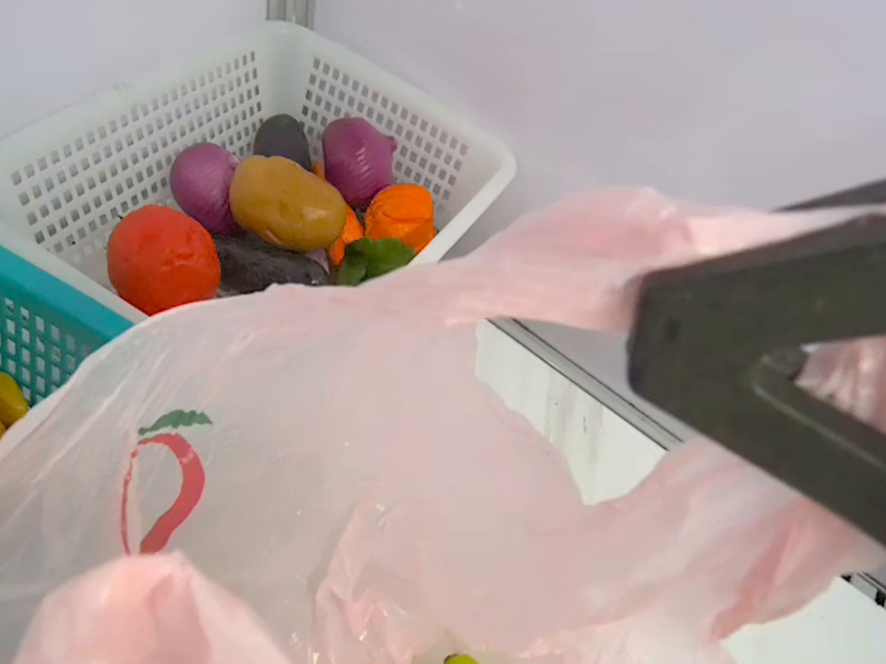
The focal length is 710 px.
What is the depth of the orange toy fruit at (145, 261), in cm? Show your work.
Physical span ≈ 7.1 cm
Edge pixels: (108, 272), (212, 242)
Apparent span = √((212 − 108)² + (272 − 242)²) = 108 px
Depth = focal length × physical span ÷ apparent span = 710 × 7.1 ÷ 108 = 46.7 cm
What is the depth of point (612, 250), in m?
0.093
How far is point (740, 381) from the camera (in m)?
0.088
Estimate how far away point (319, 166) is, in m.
0.625
